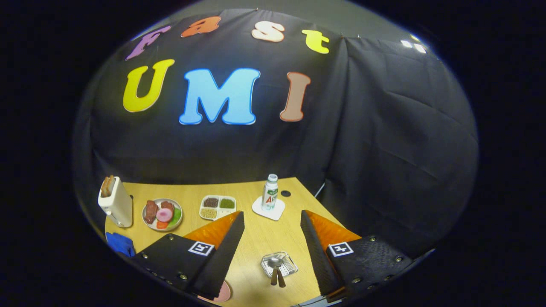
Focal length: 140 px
Given the surface at 306,149 and the surface at 366,151, the farther one from the lens is the surface at 306,149.
The camera is separated from the surface at 344,71 by 59.9 centimetres.
From where the picture was taken, the surface at 244,71 is about 49.1 centimetres away.
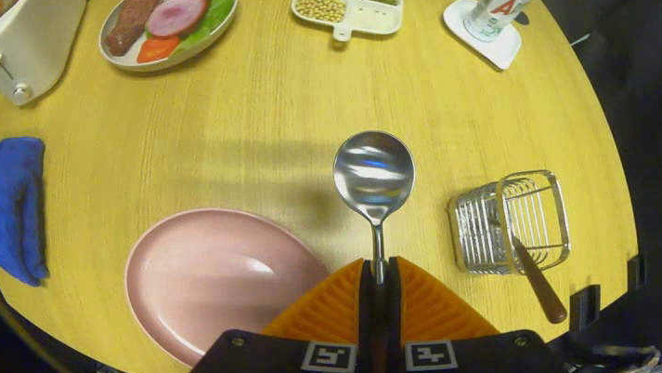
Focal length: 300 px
Given the surface at 194,193 and the surface at 360,83, the farther one from the lens is the surface at 360,83.
The camera is separated from the surface at 550,136 by 37.4 centimetres.
From where the picture was taken, the surface at 530,203 is about 33.1 centimetres away.
